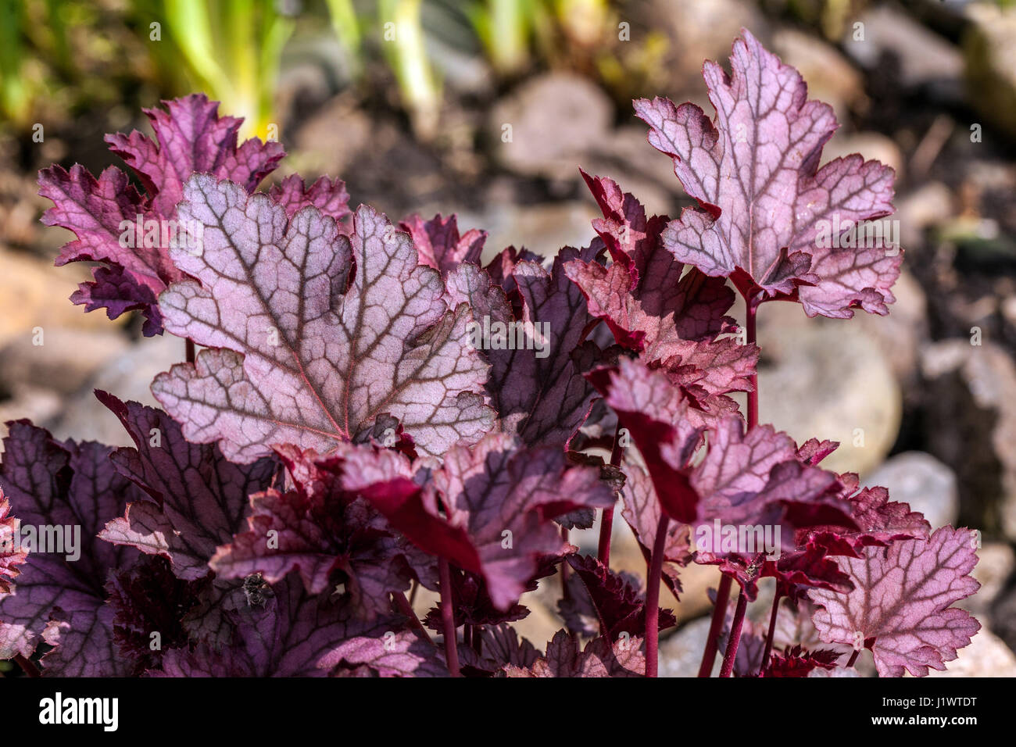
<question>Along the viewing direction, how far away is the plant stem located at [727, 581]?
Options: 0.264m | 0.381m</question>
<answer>0.381m</answer>
